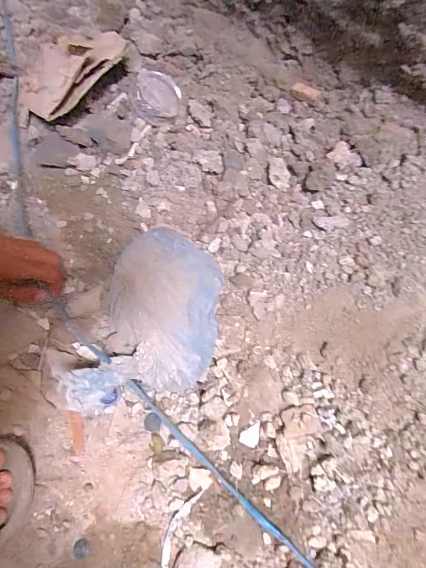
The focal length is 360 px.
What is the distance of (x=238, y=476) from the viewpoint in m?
0.478

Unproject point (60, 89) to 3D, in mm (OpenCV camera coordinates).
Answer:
(-246, -313, 582)

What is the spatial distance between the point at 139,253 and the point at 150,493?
12.73 inches

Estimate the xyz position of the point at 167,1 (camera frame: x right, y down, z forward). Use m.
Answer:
(-0.089, -0.552, 0.703)

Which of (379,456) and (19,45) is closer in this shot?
(379,456)

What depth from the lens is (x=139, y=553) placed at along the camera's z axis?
0.463 meters

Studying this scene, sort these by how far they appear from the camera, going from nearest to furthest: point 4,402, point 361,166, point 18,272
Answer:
point 18,272
point 4,402
point 361,166

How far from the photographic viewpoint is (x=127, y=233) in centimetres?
56.8

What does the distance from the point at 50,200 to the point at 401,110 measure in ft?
1.929

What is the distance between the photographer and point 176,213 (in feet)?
1.813

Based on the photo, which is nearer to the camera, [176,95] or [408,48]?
[408,48]

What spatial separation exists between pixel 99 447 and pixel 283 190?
479mm

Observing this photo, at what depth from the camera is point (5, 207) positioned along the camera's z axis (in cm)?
59.1

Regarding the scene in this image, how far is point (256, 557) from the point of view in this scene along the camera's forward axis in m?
0.453

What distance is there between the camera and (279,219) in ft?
1.837

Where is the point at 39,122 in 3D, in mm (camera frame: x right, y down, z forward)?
(-312, -290, 650)

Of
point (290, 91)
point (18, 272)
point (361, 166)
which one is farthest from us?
point (290, 91)

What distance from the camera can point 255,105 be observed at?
0.666m

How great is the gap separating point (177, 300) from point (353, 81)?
19.35 inches

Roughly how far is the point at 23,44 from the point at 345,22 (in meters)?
0.586

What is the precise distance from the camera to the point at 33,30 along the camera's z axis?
722mm

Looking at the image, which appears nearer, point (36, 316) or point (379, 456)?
point (379, 456)

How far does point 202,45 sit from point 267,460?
0.762m
